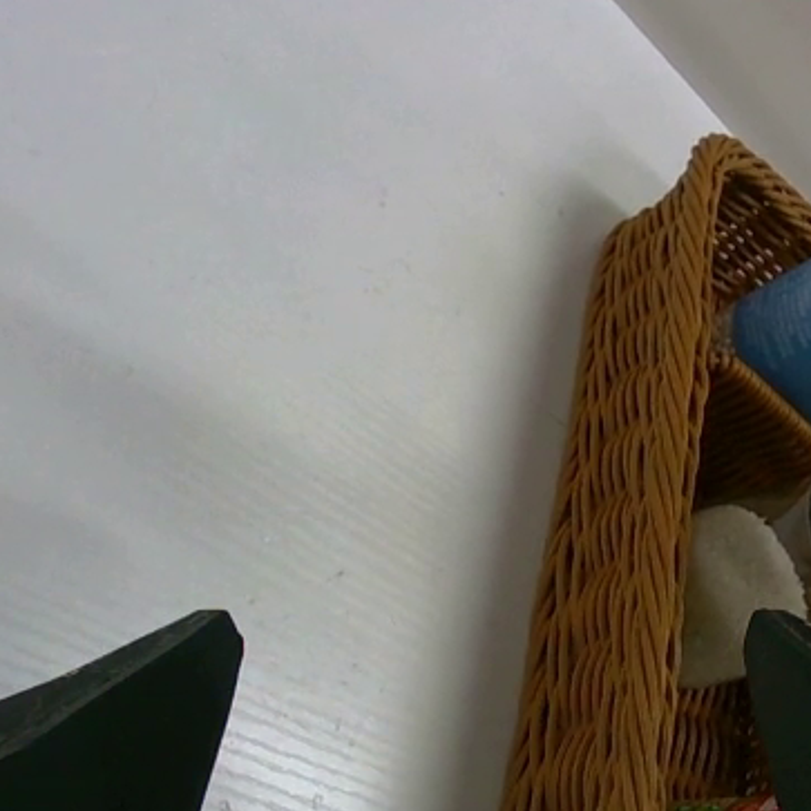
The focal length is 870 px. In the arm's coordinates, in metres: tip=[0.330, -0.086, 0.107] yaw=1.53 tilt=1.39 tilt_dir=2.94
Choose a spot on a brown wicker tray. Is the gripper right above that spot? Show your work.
Brown wicker tray: at (678, 425)
Going straight down, the gripper lands at: (239, 724)
Error right in the picture ≈ 0.094 m
Error up in the picture ≈ 0.093 m
Picture right, in the arm's axes = (cos(yaw), sin(yaw)) = (cos(1.53), sin(1.53)) = (0.041, 0.999)
Picture up, in the arm's axes = (-sin(yaw), cos(yaw)) = (-0.999, 0.041)
Move = error right × picture right + error up × picture up = 0.094 × (0.041, 0.999) + 0.093 × (-0.999, 0.041) = (-0.089, 0.098) m
New position = tip + move = (0.330, -0.086) + (-0.089, 0.098) = (0.241, 0.012) m
Length of the move = √((-0.089)² + 0.098²) = 0.132 m
Lined up (within 0.02 m)? 0.132 ≥ 0.02, so no
